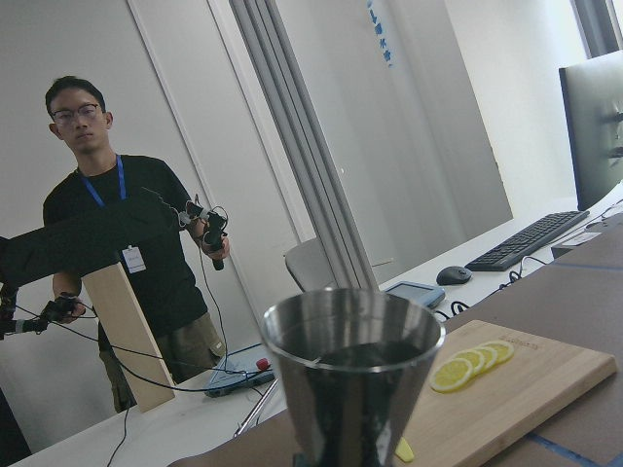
Does the spot at pixel x=390, y=75 or the spot at pixel x=42, y=234 sit farther from the camera?
the spot at pixel x=390, y=75

Looking at this photo, would you say the spot at pixel x=273, y=354 is nearer to the camera than the spot at pixel x=612, y=142? (Y/N)
Y

farther from camera: the spot at pixel x=112, y=329 or the spot at pixel x=143, y=264?
the spot at pixel x=143, y=264

What's the distance to the spot at pixel x=290, y=160 from the camera position?
69.3 cm

